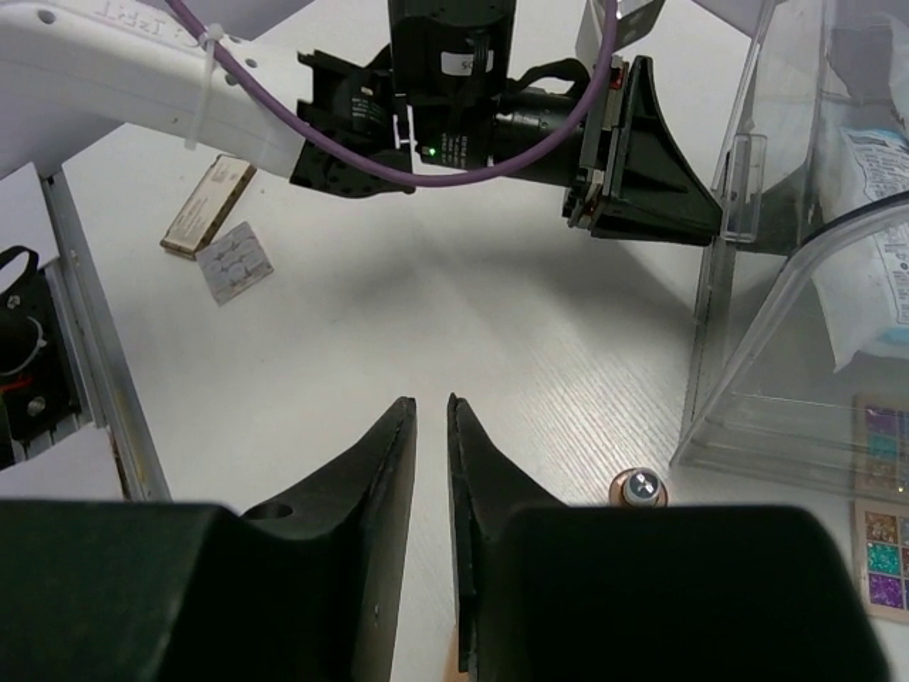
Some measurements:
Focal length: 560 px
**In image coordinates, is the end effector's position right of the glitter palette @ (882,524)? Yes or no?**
No.

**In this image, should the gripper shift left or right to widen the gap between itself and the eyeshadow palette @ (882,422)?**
left

